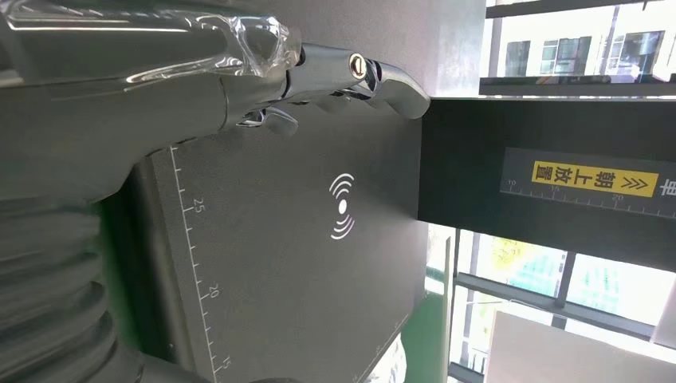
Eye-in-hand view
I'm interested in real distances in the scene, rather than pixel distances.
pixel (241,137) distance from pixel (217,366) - 13.1 centimetres
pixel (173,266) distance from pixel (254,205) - 5.8 centimetres
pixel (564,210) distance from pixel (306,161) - 26.7 centimetres
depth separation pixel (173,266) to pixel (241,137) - 2.7 centimetres
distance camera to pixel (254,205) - 20.5 centimetres
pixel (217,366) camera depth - 19.5 centimetres
